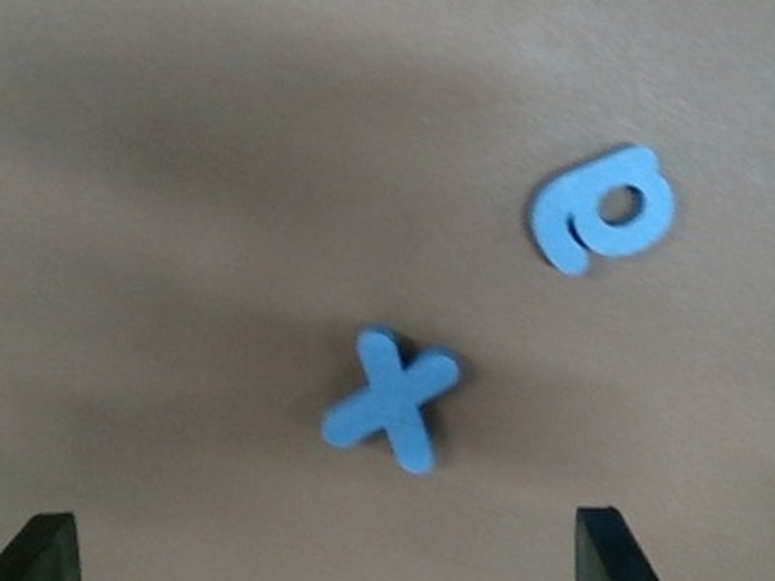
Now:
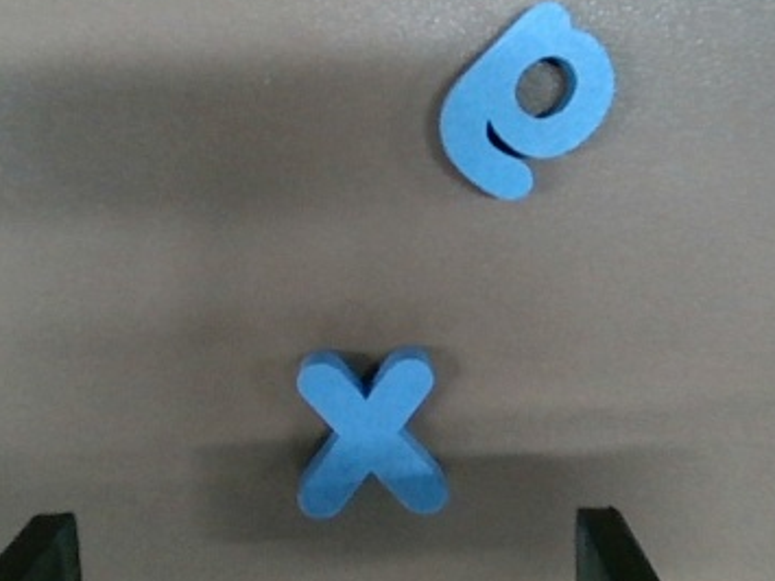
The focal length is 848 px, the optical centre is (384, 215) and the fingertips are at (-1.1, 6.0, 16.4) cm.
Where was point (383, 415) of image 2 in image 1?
[409, 388]
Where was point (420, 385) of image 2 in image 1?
[444, 378]
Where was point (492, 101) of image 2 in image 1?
[579, 199]
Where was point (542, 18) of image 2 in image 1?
[638, 157]
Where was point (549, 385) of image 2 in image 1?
[534, 416]
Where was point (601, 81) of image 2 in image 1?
[661, 217]
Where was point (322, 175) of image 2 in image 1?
[435, 201]
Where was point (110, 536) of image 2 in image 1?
[160, 424]
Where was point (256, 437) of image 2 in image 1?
[309, 367]
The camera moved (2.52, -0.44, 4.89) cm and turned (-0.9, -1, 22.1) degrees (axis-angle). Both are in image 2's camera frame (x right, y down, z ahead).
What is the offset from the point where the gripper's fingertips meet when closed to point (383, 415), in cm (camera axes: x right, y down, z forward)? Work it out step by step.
In image 1: (409, 388)
Lens distortion: small
Corrected for the turn = (409, 388) rotated by (0.9, 1, -22.1) degrees = (484, 350)
Parallax in x = 484 - 383 = 101 px
Pixels from centre = 484 - 384 = 100 px
Depth = (focal length * move right - pixels from centre * move ahead) / parallax = (848 * 2.52 - 100 * 4.89) / 101 = (2136.96 - 489) / 101 = 1647.96 / 101 = 16.3 cm
Right of the camera = (x - centre x) * depth / focal length = (383 - 384) * 16.3 / 848 = 0.0 cm
Down from the camera = (y - centre y) * depth / focal length = (415 - 215) * 16.3 / 848 = 3.8 cm
Offset = (right, down, depth) - fingertips = (0.0, 3.8, 16.3) - (-1.1, 6.0, 16.4) = (1.1, -2.2, -0.1) cm
If I closed now, would that point be between the fingertips? no
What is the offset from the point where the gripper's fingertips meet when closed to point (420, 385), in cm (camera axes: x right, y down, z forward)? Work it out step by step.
In image 1: (444, 378)
Lens distortion: small
Corrected for the turn = (444, 378) rotated by (0.9, 1, -22.1) degrees = (513, 328)
Parallax in x = 513 - 420 = 93 px
Pixels from centre = 513 - 384 = 129 px
Depth = (focal length * move right - pixels from centre * move ahead) / parallax = (848 * 2.52 - 129 * 4.89) / 93 = (2136.96 - 630.81) / 93 = 1506.15 / 93 = 16.2 cm
Right of the camera = (x - centre x) * depth / focal length = (420 - 384) * 16.2 / 848 = 0.7 cm
Down from the camera = (y - centre y) * depth / focal length = (385 - 215) * 16.2 / 848 = 3.2 cm
Offset = (right, down, depth) - fingertips = (0.7, 3.2, 16.2) - (-1.1, 6.0, 16.4) = (1.8, -2.8, -0.2) cm
If I closed now, would that point be between the fingertips? no
